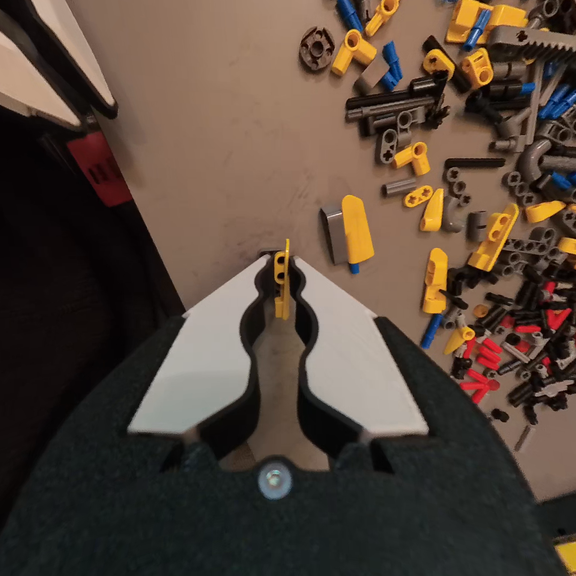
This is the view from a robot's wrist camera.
- Need the farther of the spot at x=307, y=406 and the spot at x=515, y=307 from the camera.
- The spot at x=515, y=307
- Which of the spot at x=122, y=516 and the spot at x=313, y=222 is at the greater distance from the camera?
- The spot at x=313, y=222
- Find the real distance, not the image one, between the spot at x=122, y=516 and the spot at x=238, y=166.
- 145 mm
- Give an estimate of the distance between the spot at x=515, y=307 and the spot at x=307, y=406.
- 188 mm
- what depth is the spot at x=238, y=166 at
- 154 mm
